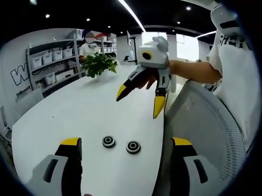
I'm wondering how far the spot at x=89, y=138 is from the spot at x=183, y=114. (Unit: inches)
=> Measured in 3D, the distance from the spot at x=183, y=114 to the spot at x=89, y=138 is 13.8 inches.
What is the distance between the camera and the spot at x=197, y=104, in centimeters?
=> The spot at x=197, y=104 lies at roughly 21.0 centimeters from the camera.
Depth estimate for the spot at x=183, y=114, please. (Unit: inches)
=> From the viewpoint of this photo, the spot at x=183, y=114 is 10.3 inches away.
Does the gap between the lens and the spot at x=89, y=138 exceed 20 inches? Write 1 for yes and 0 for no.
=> 0
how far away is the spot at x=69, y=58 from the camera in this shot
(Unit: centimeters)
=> The spot at x=69, y=58 is at a depth of 171.0 centimeters.
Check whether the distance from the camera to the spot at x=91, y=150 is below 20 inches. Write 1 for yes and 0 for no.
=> 1
